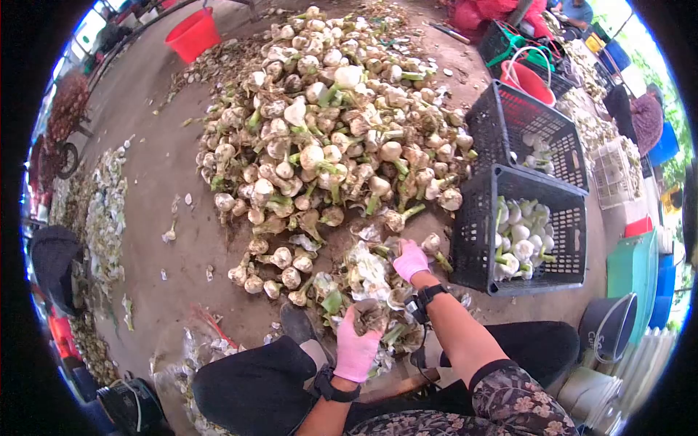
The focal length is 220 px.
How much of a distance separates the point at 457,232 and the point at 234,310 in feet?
2.375

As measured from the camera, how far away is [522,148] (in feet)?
2.234

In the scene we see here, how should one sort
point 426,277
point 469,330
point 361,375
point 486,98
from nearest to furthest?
point 361,375 < point 469,330 < point 426,277 < point 486,98

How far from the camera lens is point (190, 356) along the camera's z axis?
50.4 cm

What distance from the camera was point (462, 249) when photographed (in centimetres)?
57.2

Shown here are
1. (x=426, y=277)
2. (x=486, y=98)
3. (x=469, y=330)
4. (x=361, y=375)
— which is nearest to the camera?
(x=361, y=375)

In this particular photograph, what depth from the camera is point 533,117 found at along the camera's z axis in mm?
582

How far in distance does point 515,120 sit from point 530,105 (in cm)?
9.8

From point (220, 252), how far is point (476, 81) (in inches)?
47.29

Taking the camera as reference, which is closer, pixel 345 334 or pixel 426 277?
pixel 345 334

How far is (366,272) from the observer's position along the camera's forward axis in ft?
1.807

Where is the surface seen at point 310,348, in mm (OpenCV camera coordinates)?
(-132, 346, 493)

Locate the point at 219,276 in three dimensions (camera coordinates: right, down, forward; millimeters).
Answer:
(-461, 199, 598)

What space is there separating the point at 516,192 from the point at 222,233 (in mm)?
940

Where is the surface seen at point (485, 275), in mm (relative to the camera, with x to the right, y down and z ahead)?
(270, 132, 423)

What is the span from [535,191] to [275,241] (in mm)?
797

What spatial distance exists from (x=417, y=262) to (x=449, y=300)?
0.399ft

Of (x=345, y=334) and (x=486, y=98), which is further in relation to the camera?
(x=486, y=98)

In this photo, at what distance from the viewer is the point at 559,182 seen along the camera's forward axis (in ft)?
1.491

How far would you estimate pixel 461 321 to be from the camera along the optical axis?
31.2cm

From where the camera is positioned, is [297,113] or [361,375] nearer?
[361,375]

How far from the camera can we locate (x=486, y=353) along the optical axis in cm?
24.8

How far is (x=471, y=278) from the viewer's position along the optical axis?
48.6cm
